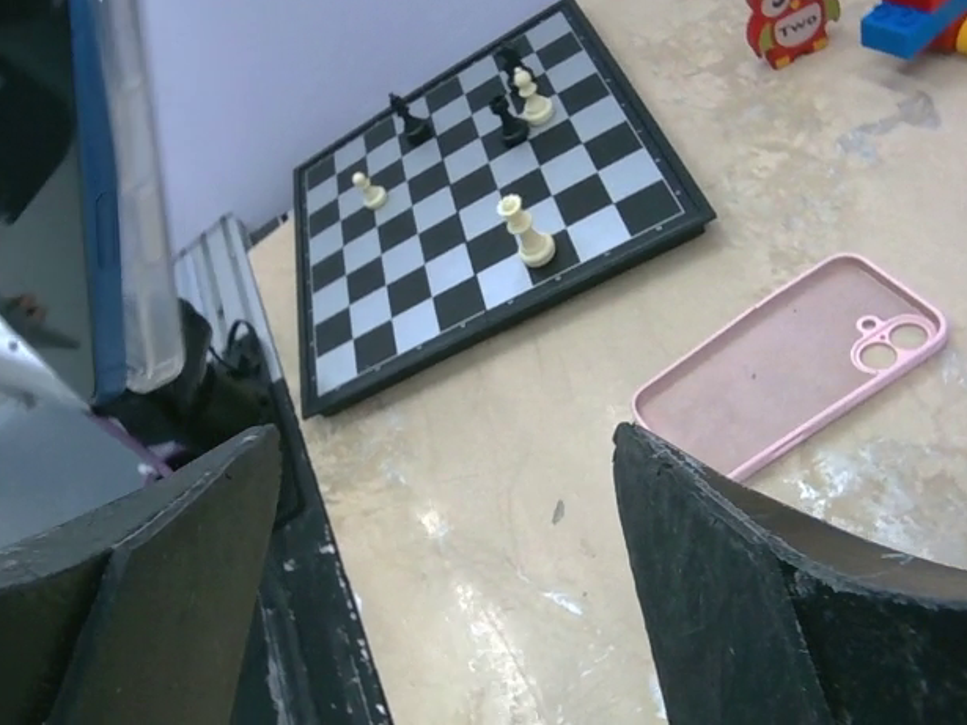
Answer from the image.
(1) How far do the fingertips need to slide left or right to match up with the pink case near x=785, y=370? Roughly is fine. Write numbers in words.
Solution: Eighteen centimetres to the right
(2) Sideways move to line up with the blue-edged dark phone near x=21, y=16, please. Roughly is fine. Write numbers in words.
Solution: Nine centimetres to the left
